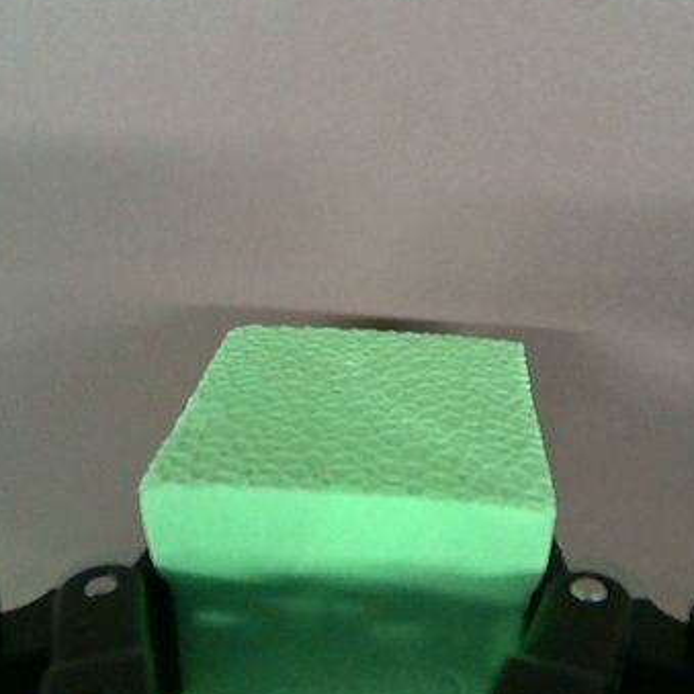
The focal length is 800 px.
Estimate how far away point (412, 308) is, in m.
0.20
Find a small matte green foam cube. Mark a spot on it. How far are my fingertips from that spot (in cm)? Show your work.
Where the fingertips would meet: at (366, 540), depth ≈ 16.4 cm
Small matte green foam cube: at (349, 496), depth ≈ 11.3 cm
Forward = object depth - fingertip depth = 11.3 - 16.4 = -5.1 cm
Right of the fingertips ≈ 0.1 cm
Down from the fingertips ≈ -2.6 cm
Straight-line distance = sqrt(forward^2 + right^2 + down^2) = sqrt((-5.1)^2 + 0.1^2 + (-2.6)^2) = 5.7 cm
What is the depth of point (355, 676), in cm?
12.6
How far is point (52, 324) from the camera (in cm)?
20.1
